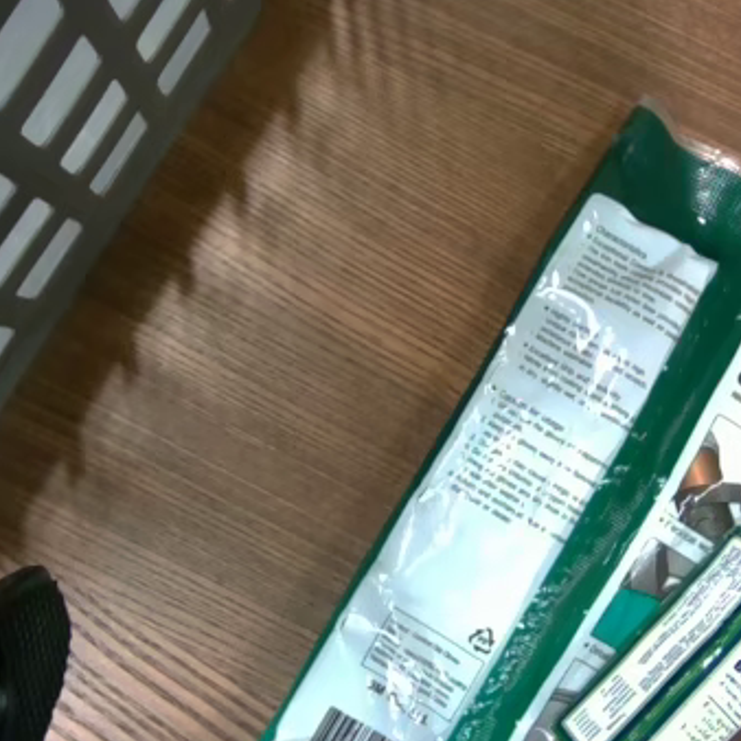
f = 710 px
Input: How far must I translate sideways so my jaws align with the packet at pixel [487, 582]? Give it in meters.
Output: Should be 0.016m right.
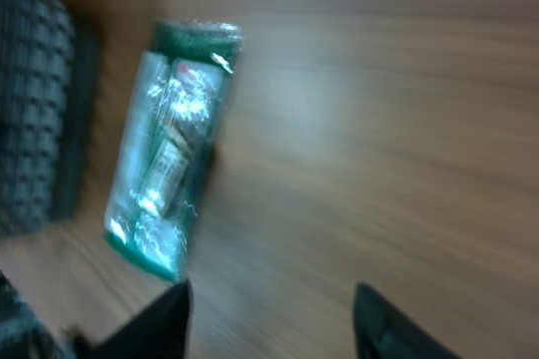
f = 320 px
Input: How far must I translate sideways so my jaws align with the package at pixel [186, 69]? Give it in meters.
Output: Should be 0.096m left.
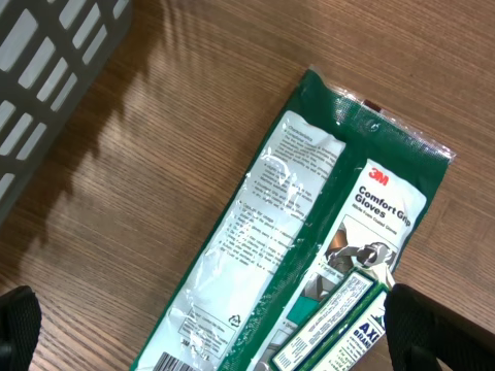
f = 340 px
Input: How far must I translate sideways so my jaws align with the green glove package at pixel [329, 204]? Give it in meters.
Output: Should be 0.082m right.
